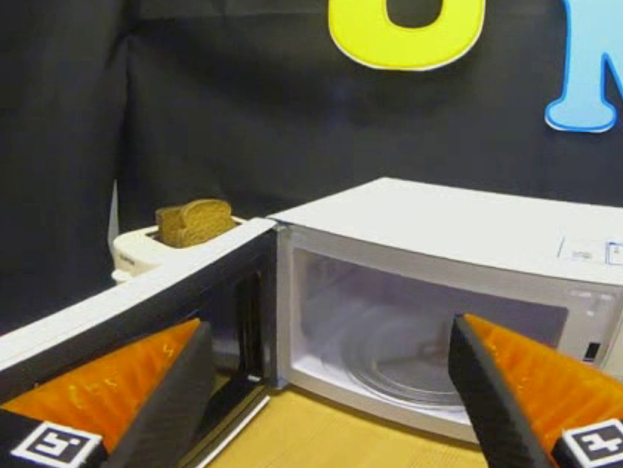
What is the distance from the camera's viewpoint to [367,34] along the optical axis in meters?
0.79

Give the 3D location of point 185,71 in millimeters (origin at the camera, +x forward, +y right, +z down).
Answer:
(973, -286, -398)

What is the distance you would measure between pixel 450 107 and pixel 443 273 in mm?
485

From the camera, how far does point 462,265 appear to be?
0.37 metres

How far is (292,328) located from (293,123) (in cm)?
52.8

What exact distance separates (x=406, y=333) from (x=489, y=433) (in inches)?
16.53

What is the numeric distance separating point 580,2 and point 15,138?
4.112ft

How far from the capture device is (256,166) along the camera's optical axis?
96.6cm

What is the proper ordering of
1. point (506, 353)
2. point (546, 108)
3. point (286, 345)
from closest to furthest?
point (506, 353) < point (286, 345) < point (546, 108)

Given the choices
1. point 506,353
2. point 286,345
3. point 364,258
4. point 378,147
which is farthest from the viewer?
point 378,147

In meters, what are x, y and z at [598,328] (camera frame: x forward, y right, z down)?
(0.318, 0.217, 0.096)

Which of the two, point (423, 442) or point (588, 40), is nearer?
point (423, 442)

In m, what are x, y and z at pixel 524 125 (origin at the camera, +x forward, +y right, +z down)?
(0.708, 0.353, -0.190)

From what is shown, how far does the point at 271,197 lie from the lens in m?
0.97

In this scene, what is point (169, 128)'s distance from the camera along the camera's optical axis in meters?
0.99

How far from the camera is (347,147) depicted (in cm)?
87.5

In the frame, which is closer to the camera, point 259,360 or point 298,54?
point 259,360

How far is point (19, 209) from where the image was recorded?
1.03 m

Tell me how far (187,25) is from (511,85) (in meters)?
0.72

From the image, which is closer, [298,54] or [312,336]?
[312,336]

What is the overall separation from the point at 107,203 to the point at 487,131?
32.96 inches

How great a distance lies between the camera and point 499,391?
4.45 inches

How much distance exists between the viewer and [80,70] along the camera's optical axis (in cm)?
97.0
